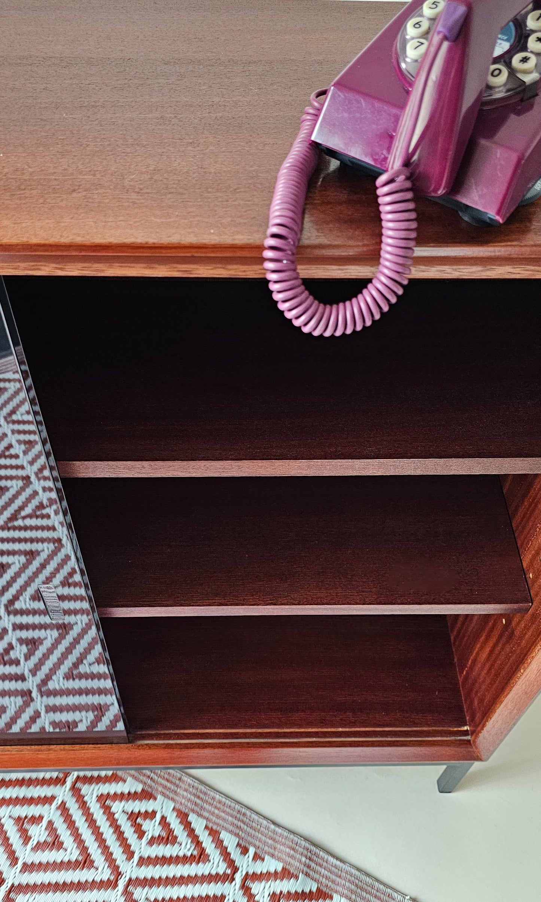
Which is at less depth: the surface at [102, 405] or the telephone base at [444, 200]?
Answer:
telephone base at [444, 200]
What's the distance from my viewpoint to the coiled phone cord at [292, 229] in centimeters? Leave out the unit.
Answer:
71.0
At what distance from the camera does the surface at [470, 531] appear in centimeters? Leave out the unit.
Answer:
110.6
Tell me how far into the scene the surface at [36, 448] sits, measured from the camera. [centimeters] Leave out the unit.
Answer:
85.3
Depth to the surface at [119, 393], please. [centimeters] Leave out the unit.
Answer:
91.3
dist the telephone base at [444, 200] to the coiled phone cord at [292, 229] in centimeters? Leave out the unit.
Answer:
10.7
